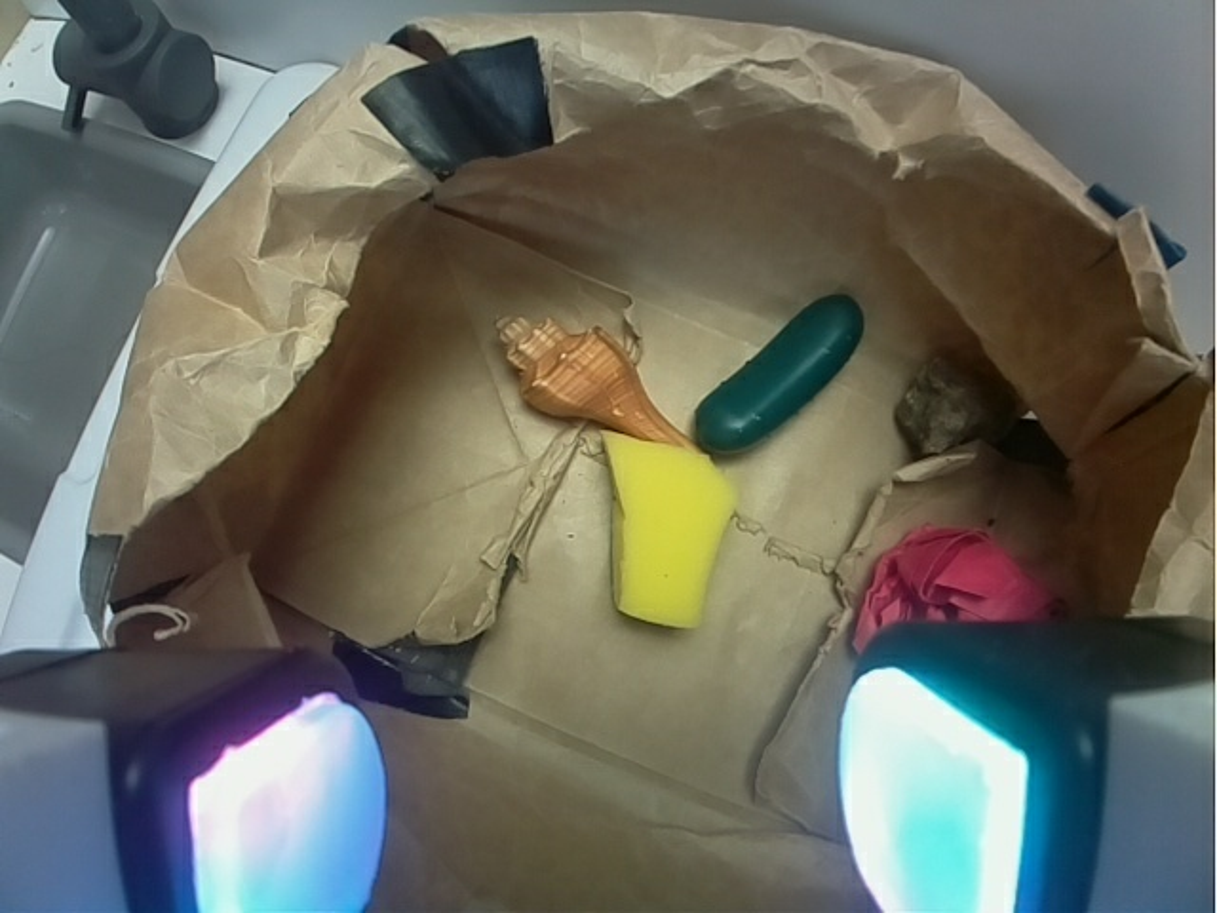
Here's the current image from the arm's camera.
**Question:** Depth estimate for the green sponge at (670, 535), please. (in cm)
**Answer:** about 19.2 cm

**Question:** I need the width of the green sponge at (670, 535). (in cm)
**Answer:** about 3.6 cm

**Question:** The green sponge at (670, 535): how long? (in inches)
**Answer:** about 2.2 in

